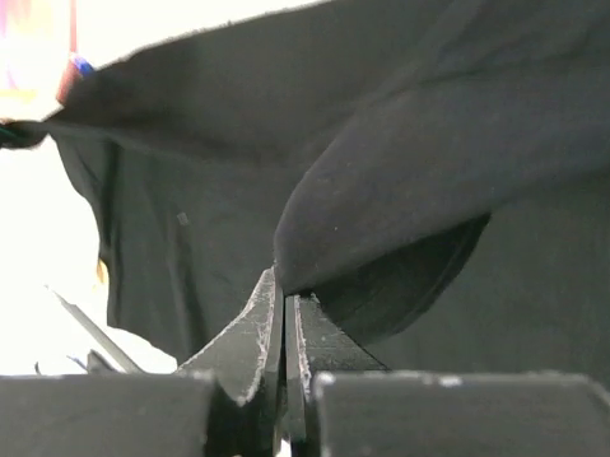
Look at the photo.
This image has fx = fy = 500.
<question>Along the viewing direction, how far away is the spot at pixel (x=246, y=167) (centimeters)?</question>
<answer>Roughly 42.3 cm.</answer>
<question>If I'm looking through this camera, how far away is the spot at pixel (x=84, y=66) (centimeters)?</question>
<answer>Roughly 59.2 cm.</answer>
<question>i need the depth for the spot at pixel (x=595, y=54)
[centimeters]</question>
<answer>Roughly 21.3 cm.</answer>
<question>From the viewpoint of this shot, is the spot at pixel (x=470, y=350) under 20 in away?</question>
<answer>Yes.</answer>
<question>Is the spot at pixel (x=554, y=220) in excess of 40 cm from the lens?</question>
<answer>No.</answer>
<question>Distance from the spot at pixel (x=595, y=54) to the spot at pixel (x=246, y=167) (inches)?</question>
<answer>Roughly 10.8 in.</answer>
